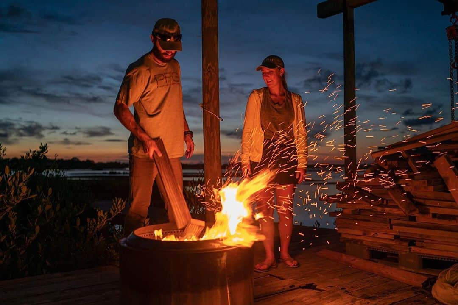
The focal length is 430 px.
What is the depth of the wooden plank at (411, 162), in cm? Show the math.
Edges: (404, 151), (418, 173)
Physical size: about 29.7 cm
Size in the image = sqrt((418 - 404)^2 + (173 - 151)^2) = 26 px
Distance from the camera = focal length * physical size / size in the image = 430 * 29.7 / 26 = 491.2 cm
